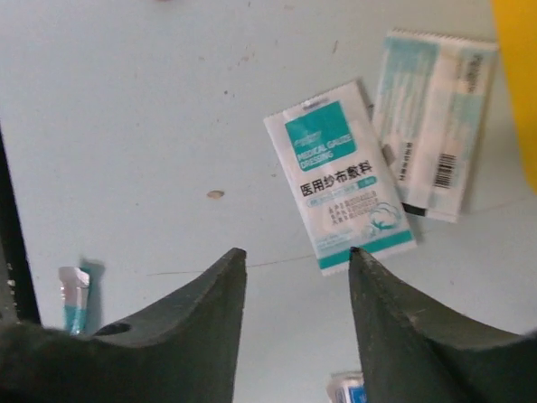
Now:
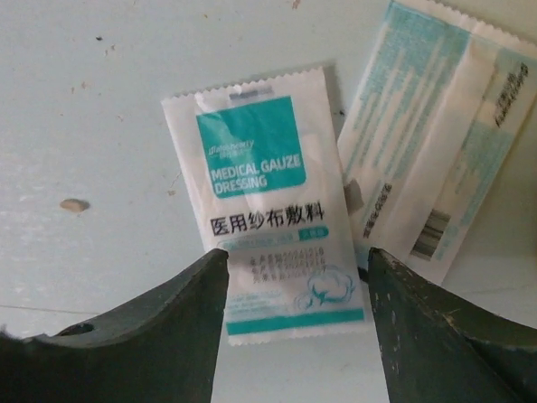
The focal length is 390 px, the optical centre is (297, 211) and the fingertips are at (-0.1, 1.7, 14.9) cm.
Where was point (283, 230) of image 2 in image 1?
[347, 184]
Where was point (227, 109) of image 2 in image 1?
[302, 116]
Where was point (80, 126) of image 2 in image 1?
[217, 145]
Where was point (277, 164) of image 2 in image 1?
[337, 142]
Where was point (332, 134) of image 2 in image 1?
[367, 118]
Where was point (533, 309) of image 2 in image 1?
[535, 211]
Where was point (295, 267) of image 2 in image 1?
[359, 207]
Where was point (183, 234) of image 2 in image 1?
[284, 200]
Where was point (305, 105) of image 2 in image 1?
[348, 103]
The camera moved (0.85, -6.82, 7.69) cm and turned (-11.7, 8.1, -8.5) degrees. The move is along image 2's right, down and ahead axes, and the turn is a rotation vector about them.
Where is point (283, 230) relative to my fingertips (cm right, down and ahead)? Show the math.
Same point in image 1: (347, 184)
Lens distortion: small
Without the rotation = (347, 184) rotated by (11.7, -8.1, 8.5) degrees = (302, 106)
Shift in y = 106 - 230 = -124 px
Pixels from centre = 106 - 211 = -105 px
Depth = (focal length · move down - pixels from centre · move ahead) / shift = (390 · (-6.82) - (-105) · 7.69) / (-124) = (-2659.8 - (-807.45)) / (-124) = -1852.35 / (-124) = 14.9 cm
Right of the camera = (x - centre x) · depth / focal length = (283 - 297) · 14.9 / 390 = -0.5 cm
Down from the camera = (y - centre y) · depth / focal length = (230 - 211) · 14.9 / 390 = 0.7 cm
From the fingertips = (right, down, depth) - fingertips = (-0.5, 0.7, 14.9) - (-0.1, 1.7, 14.9) = (-0.4, -1.0, 0.0) cm
Between the fingers? maybe
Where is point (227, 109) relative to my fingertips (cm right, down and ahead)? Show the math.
Same point in image 1: (302, 116)
Lens distortion: small
Without the rotation = (302, 116) rotated by (11.7, -8.1, 8.5) degrees = (266, 23)
Shift in y = 23 - 109 = -86 px
Pixels from centre = 23 - 211 = -188 px
Depth = (focal length · move down - pixels from centre · move ahead) / shift = (390 · (-6.82) - (-188) · 7.69) / (-86) = (-2659.8 - (-1445.72)) / (-86) = -1214.08 / (-86) = 14.1 cm
Right of the camera = (x - centre x) · depth / focal length = (227 - 297) · 14.1 / 390 = -2.5 cm
Down from the camera = (y - centre y) · depth / focal length = (109 - 211) · 14.1 / 390 = -3.7 cm
From the fingertips = (right, down, depth) - fingertips = (-2.5, -3.7, 14.1) - (-0.1, 1.7, 14.9) = (-2.4, -5.4, -0.8) cm
Between the fingers? no
